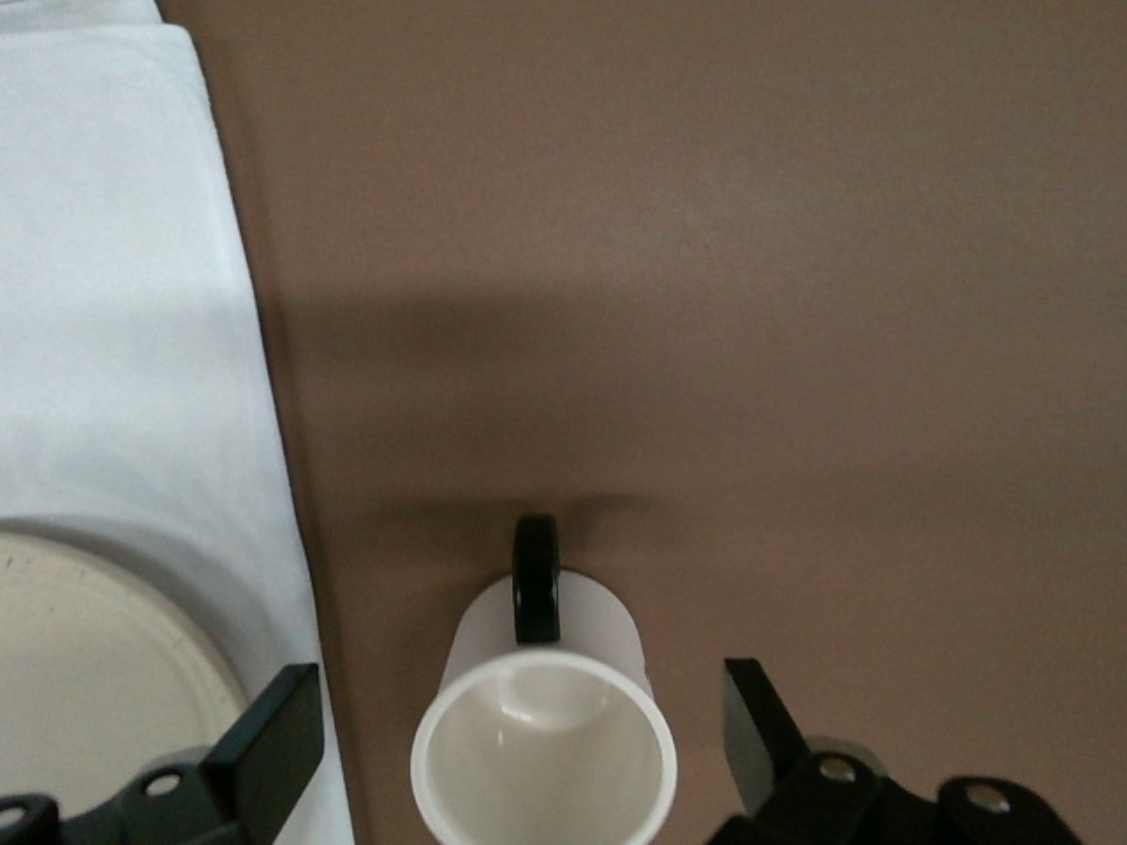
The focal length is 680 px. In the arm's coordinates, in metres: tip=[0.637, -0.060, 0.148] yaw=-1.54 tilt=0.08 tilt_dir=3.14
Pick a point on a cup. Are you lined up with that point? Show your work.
Cup: pixel (541, 738)
Where the gripper would land: (536, 542)
Error right in the picture ≈ -0.003 m
Error up in the picture ≈ -0.121 m
Picture right, in the arm's axes = (cos(yaw), sin(yaw)) = (cos(-1.54), sin(-1.54)) = (0.031, -1.000)
Picture up, in the arm's axes = (-sin(yaw), cos(yaw)) = (1.000, 0.031)
Move = error right · picture right + error up · picture up = -0.003 · (0.031, -1.000) + (-0.121) · (1.000, 0.031) = (-0.121, -0.001) m
Goal = tip + move = (0.637, -0.060) + (-0.121, -0.001) = (0.516, -0.061) m
Distance to move = √((-0.121)² + (-0.001)²) = 0.121 m
Lined up (within 0.02 m)? 0.121 ≥ 0.02, so no
